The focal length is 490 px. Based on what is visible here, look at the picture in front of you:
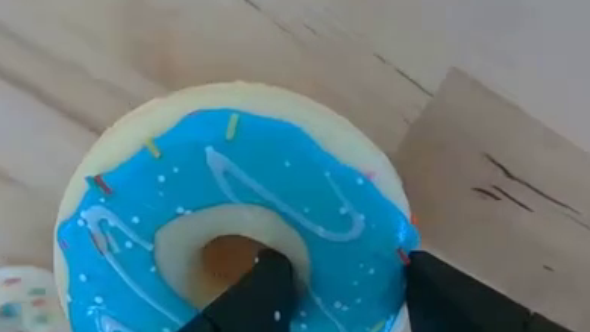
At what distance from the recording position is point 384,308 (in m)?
0.10

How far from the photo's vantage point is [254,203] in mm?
95

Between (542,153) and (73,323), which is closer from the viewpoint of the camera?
(73,323)

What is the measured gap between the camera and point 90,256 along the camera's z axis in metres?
0.10

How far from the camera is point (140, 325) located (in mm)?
103

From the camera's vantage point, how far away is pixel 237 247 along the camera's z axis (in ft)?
0.34

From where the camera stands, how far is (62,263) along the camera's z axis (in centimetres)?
10.2

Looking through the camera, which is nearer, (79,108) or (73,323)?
(73,323)

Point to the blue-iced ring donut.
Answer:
(232, 249)

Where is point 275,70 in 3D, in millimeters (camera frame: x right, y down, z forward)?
(-5, -24, 129)

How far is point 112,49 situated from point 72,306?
6.5cm

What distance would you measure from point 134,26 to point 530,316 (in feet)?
0.36

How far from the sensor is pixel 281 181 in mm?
94

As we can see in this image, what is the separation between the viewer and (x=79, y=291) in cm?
10.3

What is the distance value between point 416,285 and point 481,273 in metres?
0.05

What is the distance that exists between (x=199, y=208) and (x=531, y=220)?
0.09 m

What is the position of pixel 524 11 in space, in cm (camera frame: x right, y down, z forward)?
(5.7, -3.8, 12.3)
